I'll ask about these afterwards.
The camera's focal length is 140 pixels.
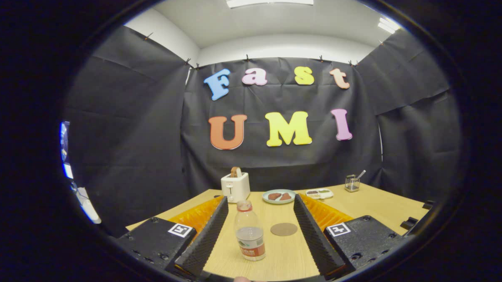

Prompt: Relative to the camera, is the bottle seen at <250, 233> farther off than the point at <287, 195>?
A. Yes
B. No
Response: B

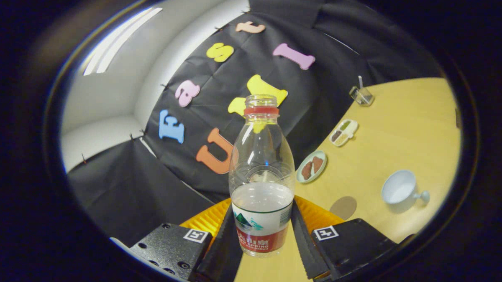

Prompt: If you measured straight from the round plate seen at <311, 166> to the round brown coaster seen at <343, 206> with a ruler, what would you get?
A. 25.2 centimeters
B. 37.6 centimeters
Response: B

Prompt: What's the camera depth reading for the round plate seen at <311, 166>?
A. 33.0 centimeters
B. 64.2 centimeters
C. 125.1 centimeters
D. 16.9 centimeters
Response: B

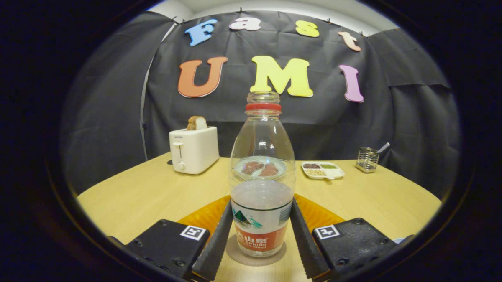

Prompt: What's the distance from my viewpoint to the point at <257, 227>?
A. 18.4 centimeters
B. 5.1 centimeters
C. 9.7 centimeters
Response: C

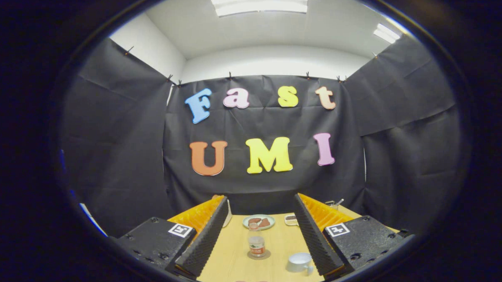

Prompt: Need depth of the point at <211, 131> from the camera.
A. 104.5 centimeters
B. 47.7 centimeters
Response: A

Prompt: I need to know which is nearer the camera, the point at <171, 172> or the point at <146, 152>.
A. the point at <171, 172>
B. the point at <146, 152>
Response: B

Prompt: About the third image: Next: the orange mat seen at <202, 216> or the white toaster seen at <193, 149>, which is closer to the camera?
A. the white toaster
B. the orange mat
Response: B

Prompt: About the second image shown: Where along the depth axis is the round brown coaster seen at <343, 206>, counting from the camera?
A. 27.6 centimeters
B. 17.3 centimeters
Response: A

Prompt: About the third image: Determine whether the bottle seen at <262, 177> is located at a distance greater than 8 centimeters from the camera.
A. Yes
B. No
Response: A

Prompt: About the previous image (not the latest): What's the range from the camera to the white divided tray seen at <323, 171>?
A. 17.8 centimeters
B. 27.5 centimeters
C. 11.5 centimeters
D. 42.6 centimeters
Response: D

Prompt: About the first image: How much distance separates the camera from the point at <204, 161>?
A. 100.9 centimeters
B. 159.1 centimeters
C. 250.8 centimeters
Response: A

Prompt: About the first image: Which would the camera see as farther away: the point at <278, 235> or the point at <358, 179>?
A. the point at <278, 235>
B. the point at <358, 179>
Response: B

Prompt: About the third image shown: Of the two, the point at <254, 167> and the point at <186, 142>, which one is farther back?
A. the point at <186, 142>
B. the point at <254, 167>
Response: A

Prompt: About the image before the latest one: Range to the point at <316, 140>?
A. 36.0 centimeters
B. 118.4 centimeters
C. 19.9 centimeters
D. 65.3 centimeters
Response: D

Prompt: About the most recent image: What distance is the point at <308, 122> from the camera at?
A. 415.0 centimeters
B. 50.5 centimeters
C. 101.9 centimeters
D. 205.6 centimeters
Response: C

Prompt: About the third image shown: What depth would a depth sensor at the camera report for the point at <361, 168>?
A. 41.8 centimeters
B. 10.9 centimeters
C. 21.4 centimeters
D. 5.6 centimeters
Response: A

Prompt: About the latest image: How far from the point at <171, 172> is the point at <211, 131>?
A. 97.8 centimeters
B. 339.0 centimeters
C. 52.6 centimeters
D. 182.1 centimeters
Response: C

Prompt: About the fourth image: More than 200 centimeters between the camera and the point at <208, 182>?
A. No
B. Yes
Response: A

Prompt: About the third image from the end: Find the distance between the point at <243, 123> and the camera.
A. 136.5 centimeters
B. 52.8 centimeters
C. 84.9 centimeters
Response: C

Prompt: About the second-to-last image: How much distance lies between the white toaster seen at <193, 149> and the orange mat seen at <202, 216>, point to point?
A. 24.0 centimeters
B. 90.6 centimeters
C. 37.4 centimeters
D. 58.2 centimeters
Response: C

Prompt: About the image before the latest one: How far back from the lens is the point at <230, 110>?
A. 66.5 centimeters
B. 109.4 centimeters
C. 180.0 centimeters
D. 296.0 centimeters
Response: A

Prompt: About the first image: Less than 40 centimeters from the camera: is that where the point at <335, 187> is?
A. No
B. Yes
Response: A

